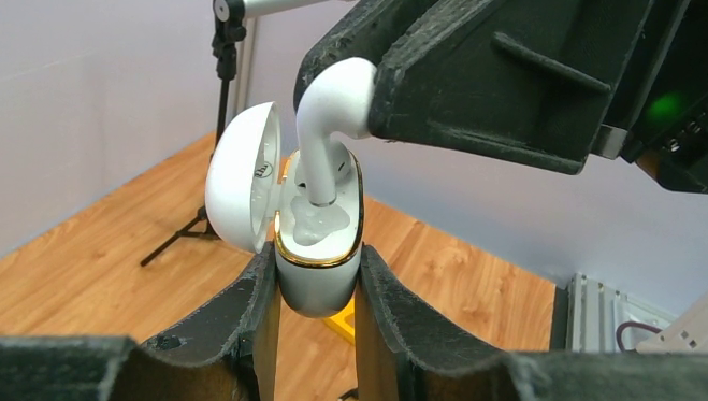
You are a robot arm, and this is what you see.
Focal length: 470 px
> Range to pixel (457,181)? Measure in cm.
86.4 centimetres.
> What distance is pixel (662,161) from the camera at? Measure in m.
0.237 metres.
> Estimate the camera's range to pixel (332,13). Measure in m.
0.797 metres.
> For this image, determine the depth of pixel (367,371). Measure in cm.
9.7 centimetres.
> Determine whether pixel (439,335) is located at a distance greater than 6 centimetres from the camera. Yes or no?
Yes.
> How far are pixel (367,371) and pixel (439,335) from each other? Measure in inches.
0.9 inches.
